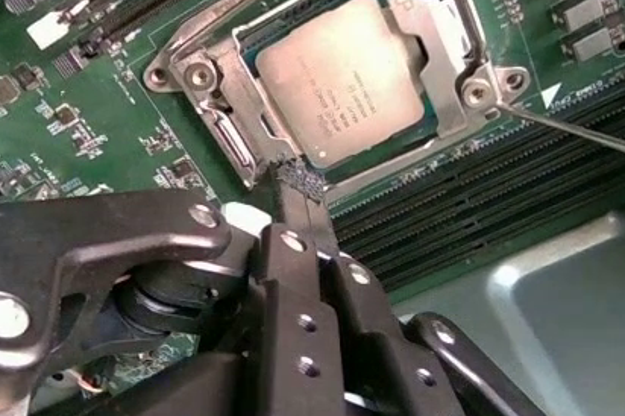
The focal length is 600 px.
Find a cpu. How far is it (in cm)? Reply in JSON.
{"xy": [342, 82], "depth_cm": 17.6}
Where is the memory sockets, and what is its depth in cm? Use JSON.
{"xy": [471, 189], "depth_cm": 20.1}
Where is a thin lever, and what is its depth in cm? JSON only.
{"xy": [607, 143], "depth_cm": 15.4}
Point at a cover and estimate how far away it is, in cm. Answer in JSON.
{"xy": [443, 17], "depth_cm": 16.4}
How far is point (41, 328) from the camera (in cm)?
7.2
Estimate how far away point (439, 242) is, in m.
0.213
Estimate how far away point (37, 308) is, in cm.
7.4
